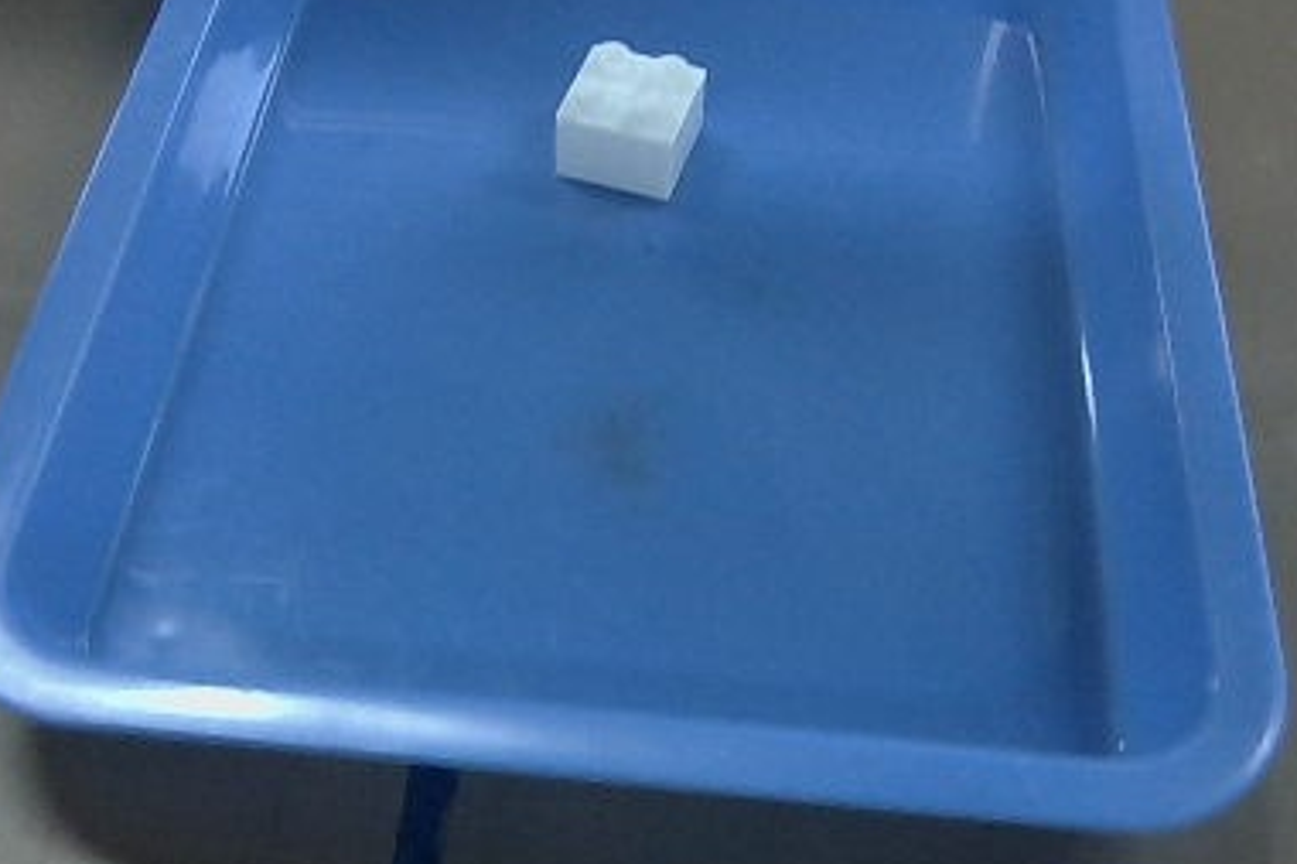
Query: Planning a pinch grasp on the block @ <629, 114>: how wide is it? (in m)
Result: That'd be about 0.038 m.
